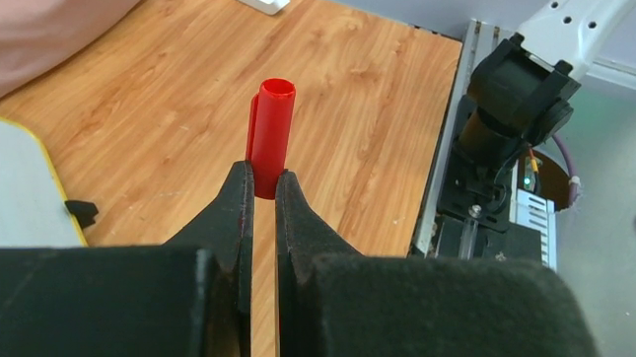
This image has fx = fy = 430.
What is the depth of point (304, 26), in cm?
65.2
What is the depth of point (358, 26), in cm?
66.6
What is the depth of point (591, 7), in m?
0.351
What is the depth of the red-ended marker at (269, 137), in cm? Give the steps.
True span ≈ 1.3 cm
Opposite edges: (247, 134), (287, 141)
Apparent span = √((287 - 247)² + (141 - 134)²) = 41 px
Depth = focal length × true span / apparent span = 430 × 1.3 / 41 = 13.6 cm
